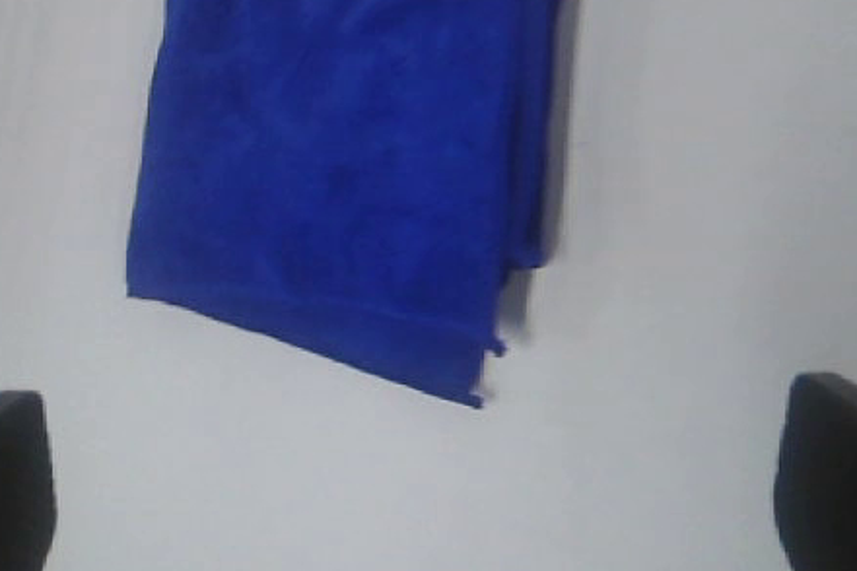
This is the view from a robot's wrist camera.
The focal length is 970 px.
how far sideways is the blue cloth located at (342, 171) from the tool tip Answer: left: 0.019 meters
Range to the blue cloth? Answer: about 0.370 meters
